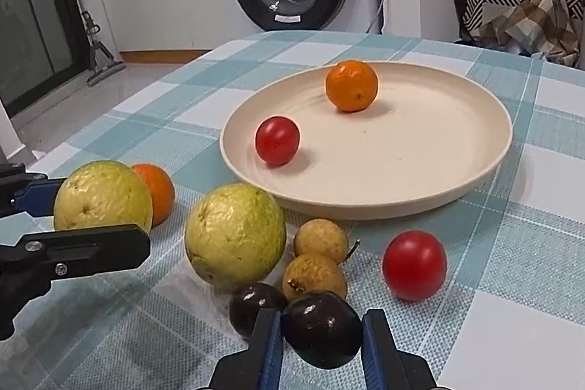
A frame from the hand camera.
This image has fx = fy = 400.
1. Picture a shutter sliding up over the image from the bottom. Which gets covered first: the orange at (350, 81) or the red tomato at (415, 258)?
The red tomato.
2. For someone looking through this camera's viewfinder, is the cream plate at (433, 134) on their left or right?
Right.
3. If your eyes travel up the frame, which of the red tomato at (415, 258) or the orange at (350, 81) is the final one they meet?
The orange.
